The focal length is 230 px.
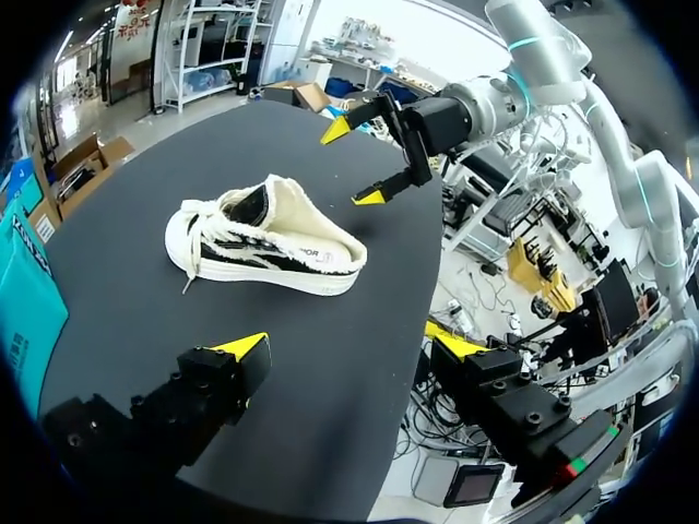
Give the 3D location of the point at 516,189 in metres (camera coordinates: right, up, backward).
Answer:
(0.979, 0.397, -1.080)

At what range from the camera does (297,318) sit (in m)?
0.258

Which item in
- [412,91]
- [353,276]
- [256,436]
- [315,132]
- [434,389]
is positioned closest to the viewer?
[256,436]

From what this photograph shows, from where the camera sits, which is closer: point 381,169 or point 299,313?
point 299,313

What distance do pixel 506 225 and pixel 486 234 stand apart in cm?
27.4

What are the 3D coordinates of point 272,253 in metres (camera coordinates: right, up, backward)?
(-0.079, 0.002, -0.220)

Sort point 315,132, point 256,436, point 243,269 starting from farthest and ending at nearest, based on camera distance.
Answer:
point 315,132
point 243,269
point 256,436

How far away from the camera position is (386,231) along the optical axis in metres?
0.396

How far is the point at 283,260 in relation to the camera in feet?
0.760

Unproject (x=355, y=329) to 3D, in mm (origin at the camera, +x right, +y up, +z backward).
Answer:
(5, -90, -273)

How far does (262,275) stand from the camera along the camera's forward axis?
262 mm

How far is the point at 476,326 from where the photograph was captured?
1342mm

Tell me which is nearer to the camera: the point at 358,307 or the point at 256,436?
the point at 256,436

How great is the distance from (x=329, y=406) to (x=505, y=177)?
1.384 meters

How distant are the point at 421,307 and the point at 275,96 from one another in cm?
146.3

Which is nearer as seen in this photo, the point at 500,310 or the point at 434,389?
the point at 434,389

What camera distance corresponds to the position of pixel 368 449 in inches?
7.32

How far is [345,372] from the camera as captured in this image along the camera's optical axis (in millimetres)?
237

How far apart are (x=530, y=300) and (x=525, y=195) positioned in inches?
40.72

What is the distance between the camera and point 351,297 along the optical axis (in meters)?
0.299

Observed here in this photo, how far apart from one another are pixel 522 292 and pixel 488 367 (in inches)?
92.59

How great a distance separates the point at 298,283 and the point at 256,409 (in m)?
0.157

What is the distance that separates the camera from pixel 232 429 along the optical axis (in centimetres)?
15.8
